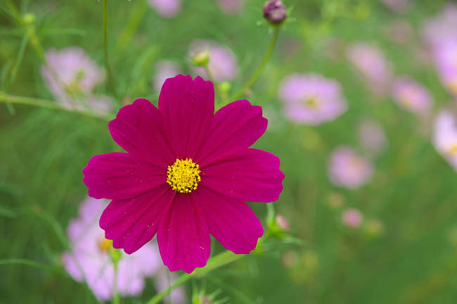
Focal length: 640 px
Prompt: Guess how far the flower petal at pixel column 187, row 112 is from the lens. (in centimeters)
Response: 23.7 centimeters

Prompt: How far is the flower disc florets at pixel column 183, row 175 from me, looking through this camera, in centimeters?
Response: 24.2 centimeters

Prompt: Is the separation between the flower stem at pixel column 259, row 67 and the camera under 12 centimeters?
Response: no

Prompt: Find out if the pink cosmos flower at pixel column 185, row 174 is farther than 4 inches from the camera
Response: yes

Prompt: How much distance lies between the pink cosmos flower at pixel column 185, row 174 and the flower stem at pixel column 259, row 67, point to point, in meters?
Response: 0.054 meters

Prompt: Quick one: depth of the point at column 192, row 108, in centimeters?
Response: 23.6 centimeters

